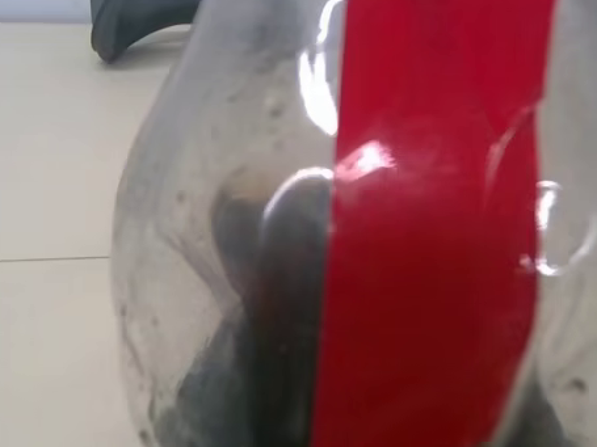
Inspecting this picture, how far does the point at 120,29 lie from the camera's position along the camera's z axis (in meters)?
0.391

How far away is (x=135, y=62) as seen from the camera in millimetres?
410

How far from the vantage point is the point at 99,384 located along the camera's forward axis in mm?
172

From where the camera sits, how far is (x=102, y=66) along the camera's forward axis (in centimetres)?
40.8

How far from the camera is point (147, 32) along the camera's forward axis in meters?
0.418

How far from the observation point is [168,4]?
1.346ft

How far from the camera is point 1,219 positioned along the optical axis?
24.6cm

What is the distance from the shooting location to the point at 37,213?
252mm

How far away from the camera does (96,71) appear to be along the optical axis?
1.312ft
